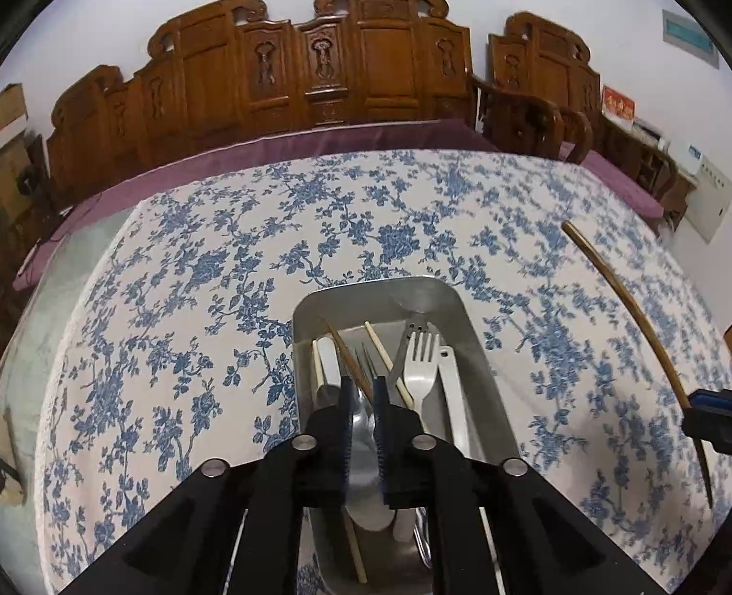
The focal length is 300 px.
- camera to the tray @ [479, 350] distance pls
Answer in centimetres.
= 18.5
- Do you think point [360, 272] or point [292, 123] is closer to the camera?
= point [360, 272]
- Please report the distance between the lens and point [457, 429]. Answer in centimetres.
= 17.6
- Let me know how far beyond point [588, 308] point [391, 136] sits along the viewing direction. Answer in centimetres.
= 60.5
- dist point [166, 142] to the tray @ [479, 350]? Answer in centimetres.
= 133.8
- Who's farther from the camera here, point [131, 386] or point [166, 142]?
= point [166, 142]
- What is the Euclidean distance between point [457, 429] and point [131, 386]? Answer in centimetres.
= 29.8
